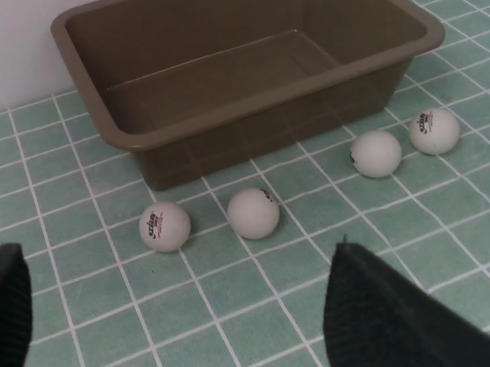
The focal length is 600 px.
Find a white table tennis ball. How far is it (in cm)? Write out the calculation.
Pixel: (376, 148)
Endpoints: (376, 131), (376, 177)
Apparent size = 177 - 131 = 46 px
Actual size: about 3.8 cm
Depth = focal length * actual size / apparent size = 600 * 3.8 / 46 = 49.6 cm
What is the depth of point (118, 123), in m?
0.59
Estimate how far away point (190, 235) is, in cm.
47.9
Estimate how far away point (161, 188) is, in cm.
51.5
